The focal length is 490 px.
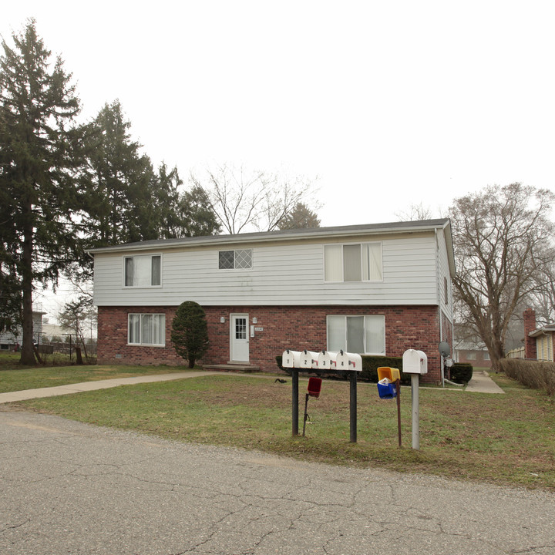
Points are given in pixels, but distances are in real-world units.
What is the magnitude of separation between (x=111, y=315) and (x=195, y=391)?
10610 millimetres

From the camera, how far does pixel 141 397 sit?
35.6ft

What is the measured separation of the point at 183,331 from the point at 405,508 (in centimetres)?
1482

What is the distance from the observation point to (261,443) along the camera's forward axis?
21.1 ft

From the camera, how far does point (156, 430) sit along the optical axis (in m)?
7.37

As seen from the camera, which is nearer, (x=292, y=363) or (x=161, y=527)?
(x=161, y=527)

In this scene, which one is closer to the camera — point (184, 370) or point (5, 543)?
point (5, 543)

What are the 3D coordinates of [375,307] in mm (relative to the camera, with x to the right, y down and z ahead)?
(3236, 1010, 16406)

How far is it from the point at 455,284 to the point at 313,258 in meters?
19.2

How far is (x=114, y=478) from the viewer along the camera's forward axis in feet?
16.2

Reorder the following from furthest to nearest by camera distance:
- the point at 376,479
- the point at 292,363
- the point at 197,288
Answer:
the point at 197,288
the point at 292,363
the point at 376,479

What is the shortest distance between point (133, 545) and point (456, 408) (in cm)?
814

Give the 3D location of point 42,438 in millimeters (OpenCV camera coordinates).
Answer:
(-3238, 2210, 6797)

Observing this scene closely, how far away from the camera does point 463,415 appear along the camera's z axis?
921 cm

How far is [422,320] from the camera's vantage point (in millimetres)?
15750

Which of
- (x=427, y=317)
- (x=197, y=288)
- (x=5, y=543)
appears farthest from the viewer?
(x=197, y=288)

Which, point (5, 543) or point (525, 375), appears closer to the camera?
point (5, 543)

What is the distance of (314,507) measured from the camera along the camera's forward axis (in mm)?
4117

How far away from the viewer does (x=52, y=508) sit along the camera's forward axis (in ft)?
13.3

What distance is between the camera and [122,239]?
30.9 metres

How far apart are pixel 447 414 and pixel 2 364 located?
71.8 ft

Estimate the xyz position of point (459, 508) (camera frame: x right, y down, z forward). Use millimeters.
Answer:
(1518, 1923, 4117)

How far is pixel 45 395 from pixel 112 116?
32.3 metres
